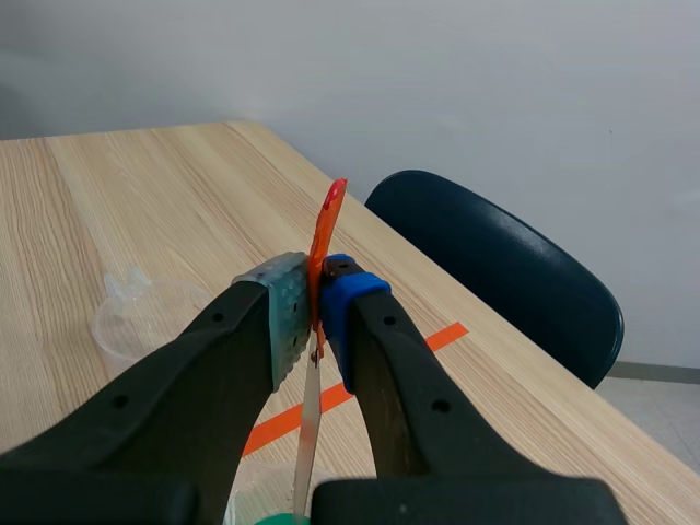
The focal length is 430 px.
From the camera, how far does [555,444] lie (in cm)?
42.0

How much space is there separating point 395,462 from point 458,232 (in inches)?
23.66

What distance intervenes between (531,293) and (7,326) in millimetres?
601

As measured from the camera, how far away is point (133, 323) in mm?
413

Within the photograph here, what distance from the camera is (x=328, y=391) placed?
0.42 m

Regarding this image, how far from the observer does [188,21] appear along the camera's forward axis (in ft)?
2.59

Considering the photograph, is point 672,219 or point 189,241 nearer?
point 189,241

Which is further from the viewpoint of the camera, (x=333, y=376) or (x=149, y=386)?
(x=333, y=376)

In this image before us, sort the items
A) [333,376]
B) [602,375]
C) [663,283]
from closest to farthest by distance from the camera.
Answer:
[333,376]
[602,375]
[663,283]

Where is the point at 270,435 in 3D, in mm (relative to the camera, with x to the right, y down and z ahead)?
(-76, 155, 375)

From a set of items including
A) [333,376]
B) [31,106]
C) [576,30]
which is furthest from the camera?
[31,106]

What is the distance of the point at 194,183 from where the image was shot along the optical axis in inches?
26.75

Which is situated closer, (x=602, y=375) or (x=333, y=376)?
(x=333, y=376)

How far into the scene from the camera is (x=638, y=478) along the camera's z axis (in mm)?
405

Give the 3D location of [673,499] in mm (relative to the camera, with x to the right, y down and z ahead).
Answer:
(296, 224, 395)

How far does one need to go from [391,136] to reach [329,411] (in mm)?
677

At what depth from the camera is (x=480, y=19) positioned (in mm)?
795

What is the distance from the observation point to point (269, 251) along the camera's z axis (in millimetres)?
582

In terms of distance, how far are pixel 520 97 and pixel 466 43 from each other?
0.540 feet

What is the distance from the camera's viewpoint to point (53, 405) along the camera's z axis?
367mm

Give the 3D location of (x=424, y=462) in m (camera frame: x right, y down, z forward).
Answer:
(0.009, 0.027, 0.056)

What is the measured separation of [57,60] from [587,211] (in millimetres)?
1207

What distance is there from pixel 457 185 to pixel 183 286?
1.444 feet
